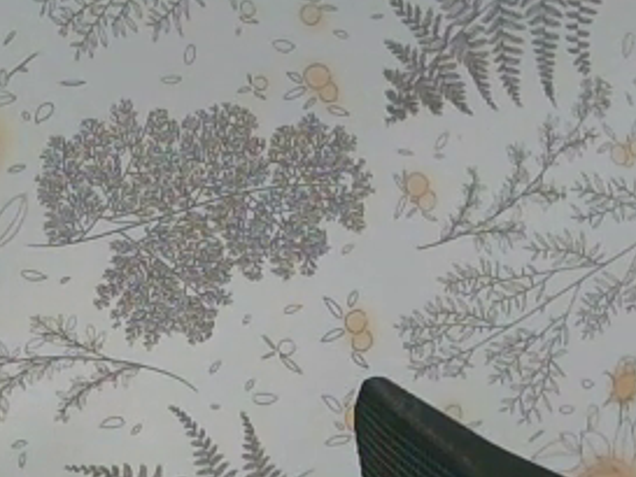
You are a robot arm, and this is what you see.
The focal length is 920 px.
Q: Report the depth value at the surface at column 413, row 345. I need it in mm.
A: 375 mm.
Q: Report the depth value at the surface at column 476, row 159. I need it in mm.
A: 395 mm.
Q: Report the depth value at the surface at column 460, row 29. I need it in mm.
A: 395 mm.
